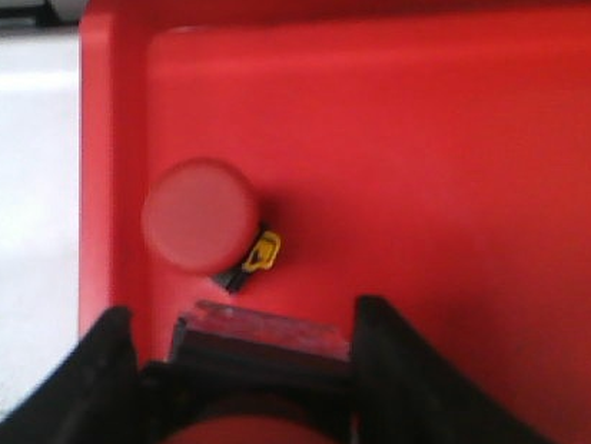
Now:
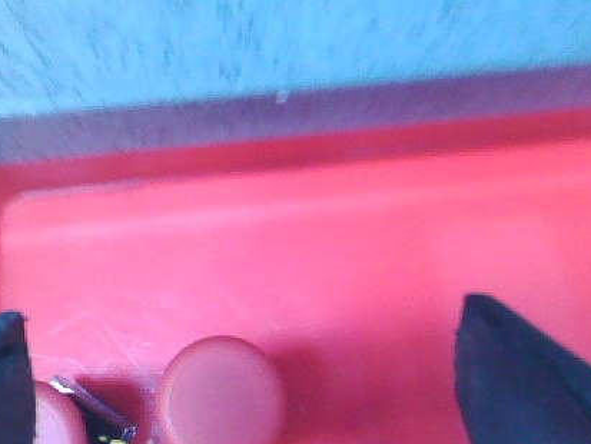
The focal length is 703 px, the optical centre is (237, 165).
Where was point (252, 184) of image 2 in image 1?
[383, 30]
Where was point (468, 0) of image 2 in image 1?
out of view
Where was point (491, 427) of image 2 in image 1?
on the gripper
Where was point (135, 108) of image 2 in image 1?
out of view
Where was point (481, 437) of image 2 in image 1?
on the gripper
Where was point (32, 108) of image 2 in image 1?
out of view
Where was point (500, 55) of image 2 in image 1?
out of view
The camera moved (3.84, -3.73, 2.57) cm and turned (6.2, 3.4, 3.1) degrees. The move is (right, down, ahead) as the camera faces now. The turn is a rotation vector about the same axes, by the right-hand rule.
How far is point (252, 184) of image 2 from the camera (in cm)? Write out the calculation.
Match in image 1: (383, 30)
Lens distortion: small
Without the rotation = (383, 30) rotated by (-6.2, -3.4, -3.1) degrees = (333, 102)
Parallax in y = 102 - 184 = -82 px
Pixels from centre = 102 - 165 = -63 px
Depth = (focal length * move down - pixels from centre * move ahead) / parallax = (703 * (-3.73) - (-63) * 2.57) / (-82) = (-2622.19 - (-161.91)) / (-82) = -2460.28 / (-82) = 30.0 cm
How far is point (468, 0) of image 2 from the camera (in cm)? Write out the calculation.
Match in image 1: out of view, so can't triangulate
Depth: about 22.9 cm
